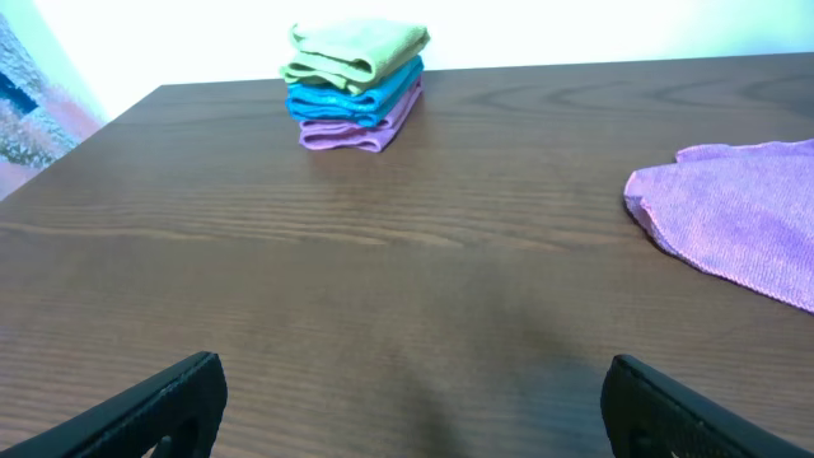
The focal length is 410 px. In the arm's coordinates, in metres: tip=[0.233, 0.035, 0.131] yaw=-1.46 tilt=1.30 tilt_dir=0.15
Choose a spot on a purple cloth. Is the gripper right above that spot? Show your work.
Purple cloth: at (721, 205)
Where the gripper would land: below the picture
Error right in the picture: about 0.218 m
Error up in the picture: about 0.191 m
Picture right, in the arm's axes = (cos(yaw), sin(yaw)) = (cos(-1.46), sin(-1.46)) = (0.111, -0.994)
Picture up, in the arm's axes = (-sin(yaw), cos(yaw)) = (0.994, 0.111)
Move = error right * picture right + error up * picture up = 0.218 * (0.111, -0.994) + 0.191 * (0.994, 0.111) = (0.214, -0.195) m
New position = tip + move = (0.233, 0.035) + (0.214, -0.195) = (0.447, -0.160) m
Distance to move = sqrt(0.214^2 + (-0.195)^2) = 0.290 m
Lined up (within 0.02 m)? 0.290 >= 0.02, so no
